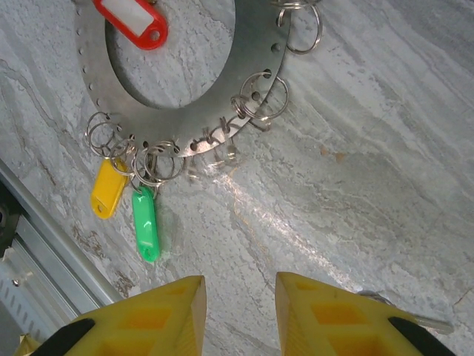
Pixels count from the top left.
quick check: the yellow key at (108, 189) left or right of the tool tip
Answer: left
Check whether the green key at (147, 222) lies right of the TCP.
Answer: no
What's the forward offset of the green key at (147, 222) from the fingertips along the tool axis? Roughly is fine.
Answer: 8 cm
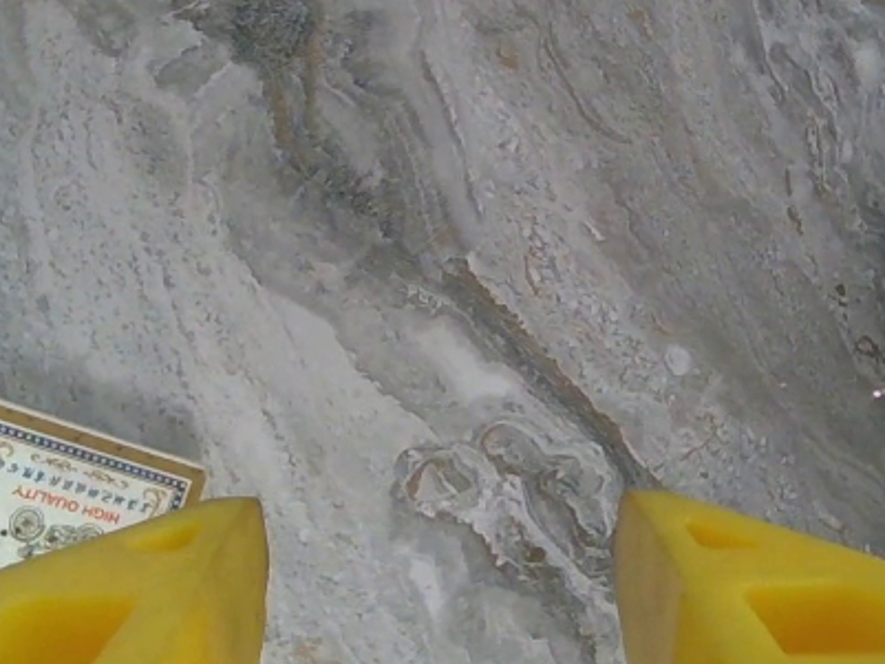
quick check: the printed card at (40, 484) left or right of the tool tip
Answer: left
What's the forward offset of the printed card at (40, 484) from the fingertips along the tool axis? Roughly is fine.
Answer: 9 cm
